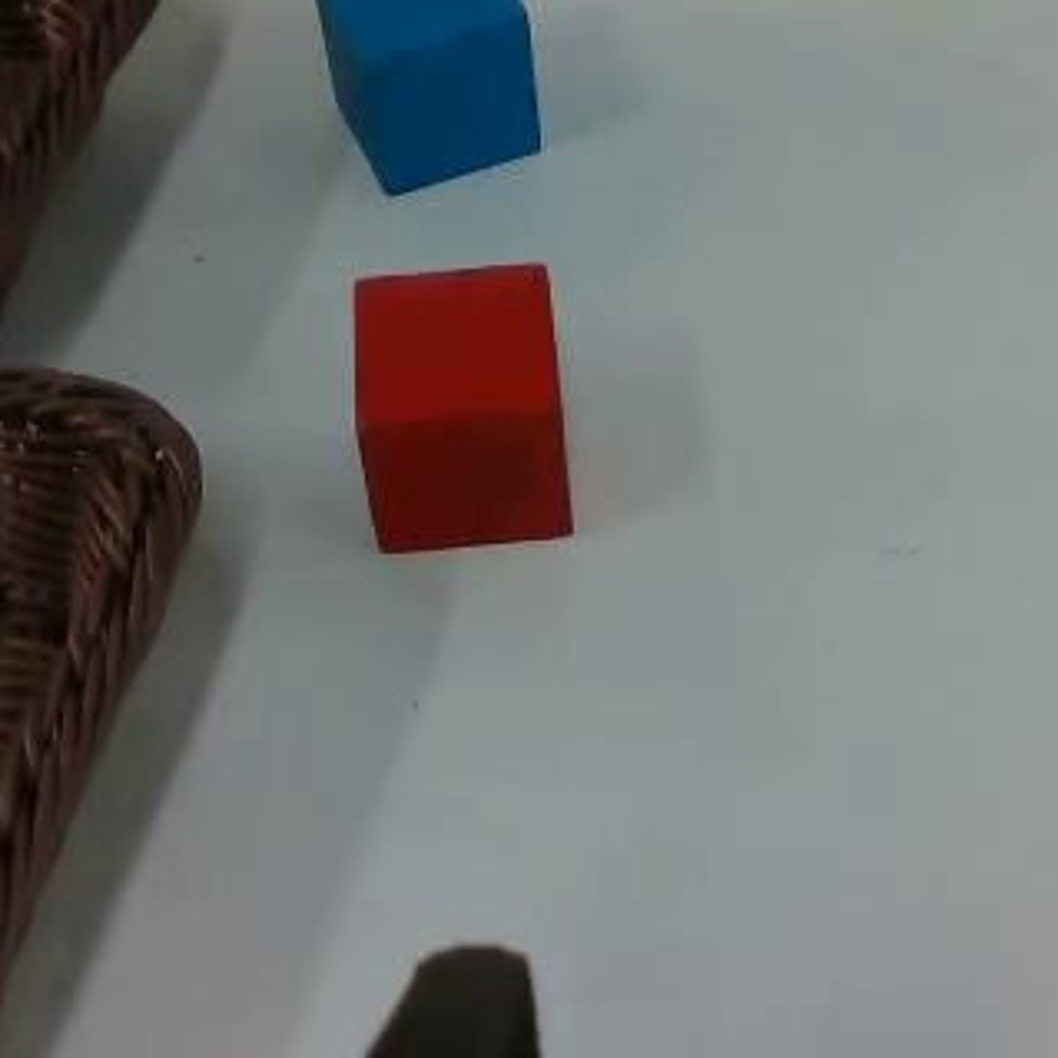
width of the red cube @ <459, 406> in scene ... 48 mm
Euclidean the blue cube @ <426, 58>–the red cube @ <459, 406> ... 135 mm
